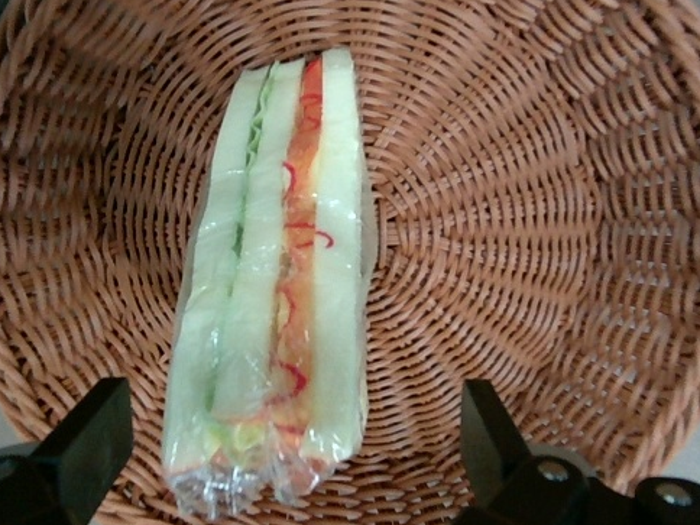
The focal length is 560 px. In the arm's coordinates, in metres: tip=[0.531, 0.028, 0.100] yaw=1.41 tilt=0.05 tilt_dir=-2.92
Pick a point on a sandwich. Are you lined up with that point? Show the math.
Sandwich: pixel (278, 287)
Spot straight below the gripper: (300, 386)
Error right in the picture ≈ -0.005 m
Error up in the picture ≈ 0.031 m
Picture right, in the arm's axes = (cos(yaw), sin(yaw)) = (cos(1.41), sin(1.41)) = (0.160, 0.987)
Picture up, in the arm's axes = (-sin(yaw), cos(yaw)) = (-0.987, 0.160)
Move = error right × picture right + error up × picture up = -0.005 × (0.160, 0.987) + 0.031 × (-0.987, 0.160) = (-0.031, 0.000) m
New position = tip + move = (0.531, 0.028) + (-0.031, 0.000) = (0.500, 0.028) m
Distance to move = √((-0.031)² + 0.000²) = 0.031 m
Lined up (within 0.02 m)? 0.031 ≥ 0.02, so no
